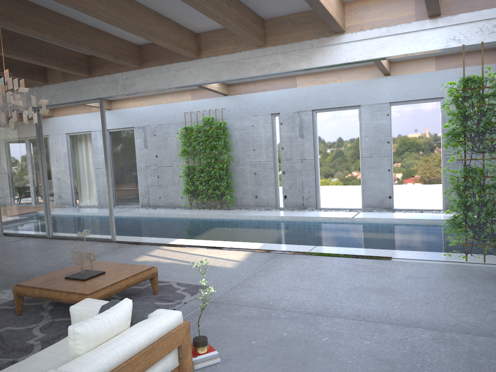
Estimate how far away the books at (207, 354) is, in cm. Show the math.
Edge pixels: (192, 355), (218, 352)
Physical size ~ 20.8 cm
Apparent size = sqrt((218 - 192)**2 + (355 - 352)**2) = 26 px
Focal length ~ 430 px
Depth = focal length * physical size / apparent size = 430 * 20.8 / 26 = 344.0 cm
